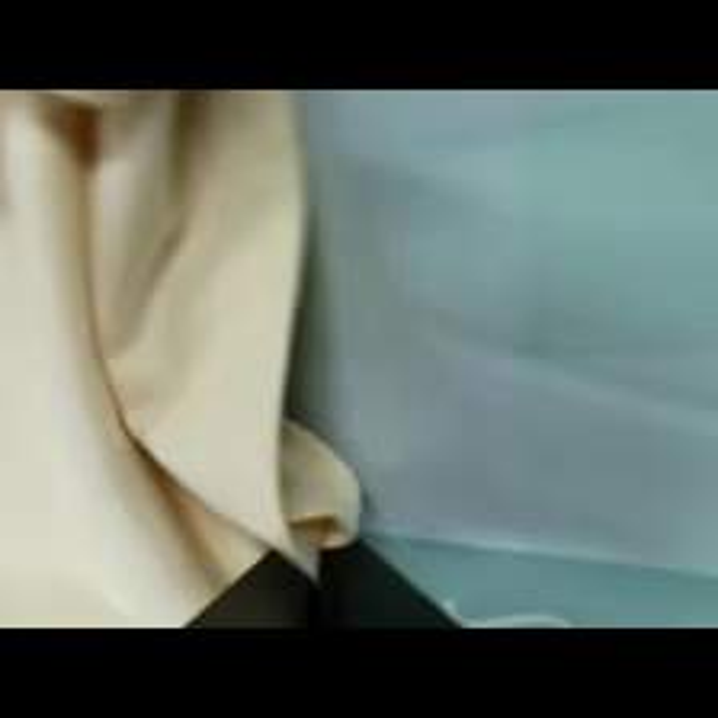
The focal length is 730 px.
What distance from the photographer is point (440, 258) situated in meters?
0.150

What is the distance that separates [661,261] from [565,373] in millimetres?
27

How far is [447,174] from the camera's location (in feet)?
0.469

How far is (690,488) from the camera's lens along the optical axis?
0.459 ft

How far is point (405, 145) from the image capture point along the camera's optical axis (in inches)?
5.71

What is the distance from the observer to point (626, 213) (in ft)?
0.424

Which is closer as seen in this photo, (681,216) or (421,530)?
(681,216)

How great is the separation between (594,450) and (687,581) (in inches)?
1.25

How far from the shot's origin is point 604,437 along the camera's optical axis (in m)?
0.145

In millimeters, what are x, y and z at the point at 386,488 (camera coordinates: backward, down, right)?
(-178, 22, 18)

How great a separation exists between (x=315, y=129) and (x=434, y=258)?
37mm

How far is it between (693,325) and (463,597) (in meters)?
0.083

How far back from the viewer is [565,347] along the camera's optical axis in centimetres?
14.3

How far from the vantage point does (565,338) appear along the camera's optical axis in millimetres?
142

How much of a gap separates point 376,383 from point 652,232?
0.065m

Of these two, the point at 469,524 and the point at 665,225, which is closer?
the point at 665,225

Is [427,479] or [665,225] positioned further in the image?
[427,479]

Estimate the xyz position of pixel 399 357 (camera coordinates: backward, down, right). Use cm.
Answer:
(-16.4, -0.9, 1.9)

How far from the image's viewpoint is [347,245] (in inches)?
6.30

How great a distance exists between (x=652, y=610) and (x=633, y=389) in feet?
0.159

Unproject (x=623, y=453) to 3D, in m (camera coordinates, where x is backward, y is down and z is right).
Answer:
(-0.144, 0.011, 0.061)
